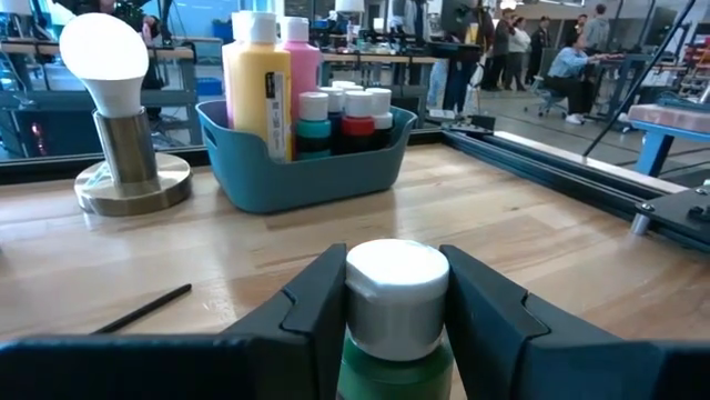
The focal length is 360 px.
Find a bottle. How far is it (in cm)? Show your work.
Location: (257, 62)
Edge pixels: (226, 87), (290, 86)
Size in pixels = √((290 - 226)² + (87 - 86)²) = 64 px
Real size ≈ 5.4 cm
Depth = focal length · real size / size in pixels = 360 · 5.4 / 64 = 30.4 cm
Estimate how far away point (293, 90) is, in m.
0.33
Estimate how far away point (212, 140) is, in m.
0.32
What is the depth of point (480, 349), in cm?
7.1
